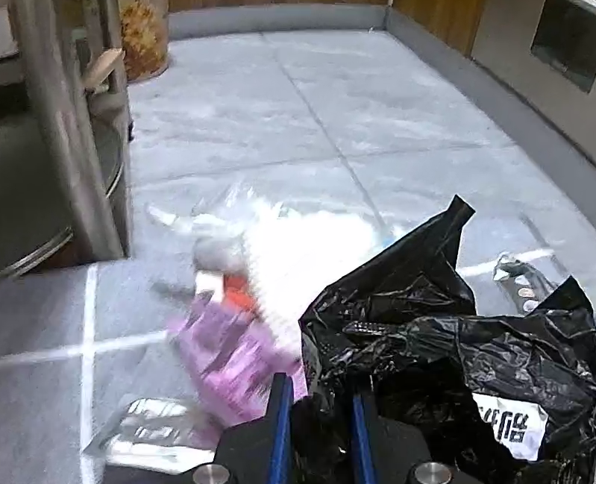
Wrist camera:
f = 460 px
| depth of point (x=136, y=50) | 1.003 m. |
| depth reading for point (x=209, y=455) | 0.200 m. |
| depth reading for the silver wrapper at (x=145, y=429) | 0.214 m. |
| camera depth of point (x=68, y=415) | 0.239 m. |
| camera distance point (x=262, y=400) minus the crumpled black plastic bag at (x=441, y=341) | 0.099 m. |
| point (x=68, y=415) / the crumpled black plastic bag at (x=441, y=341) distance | 0.235 m. |
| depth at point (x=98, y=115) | 0.724 m. |
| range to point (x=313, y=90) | 1.057 m. |
